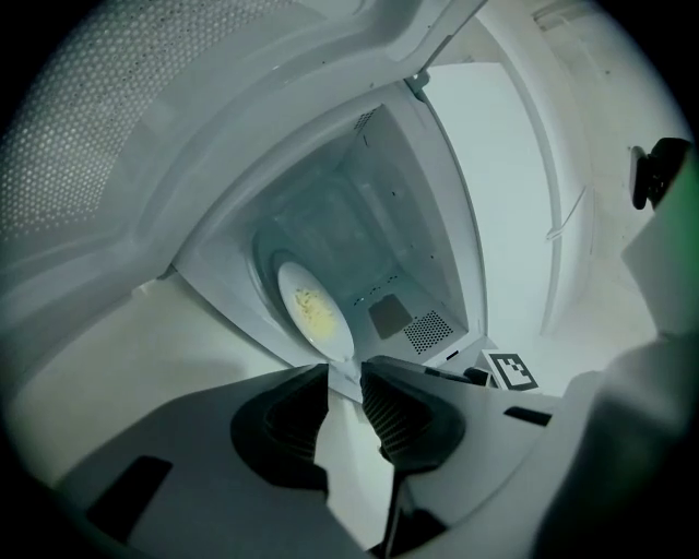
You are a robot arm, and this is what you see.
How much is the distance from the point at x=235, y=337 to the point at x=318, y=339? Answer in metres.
That's roughly 0.095 m.
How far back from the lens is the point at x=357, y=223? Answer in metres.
Around 0.376 m.
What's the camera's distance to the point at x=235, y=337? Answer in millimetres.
The camera is 158 mm from the point at x=235, y=337.
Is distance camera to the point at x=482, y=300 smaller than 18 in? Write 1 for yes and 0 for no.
1
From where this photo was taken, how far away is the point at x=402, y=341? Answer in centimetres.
The depth is 27.7 cm.
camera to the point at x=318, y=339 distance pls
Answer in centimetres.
Roughly 18.7 cm.
